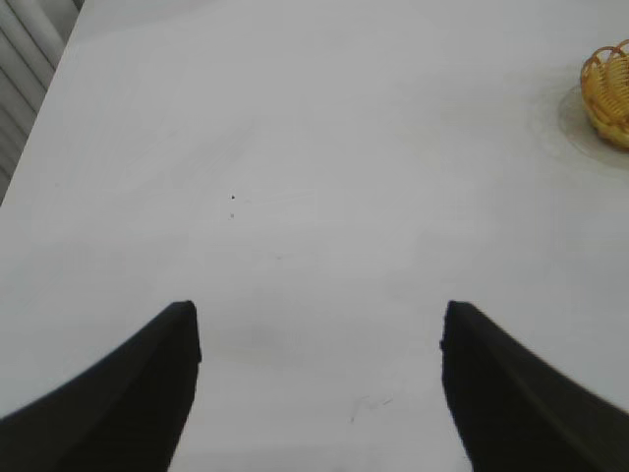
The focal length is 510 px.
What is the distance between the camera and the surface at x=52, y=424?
7.2 cm

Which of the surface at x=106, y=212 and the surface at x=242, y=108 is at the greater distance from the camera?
the surface at x=242, y=108

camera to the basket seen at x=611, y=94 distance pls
45.2 cm

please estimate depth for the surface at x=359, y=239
40.7 cm

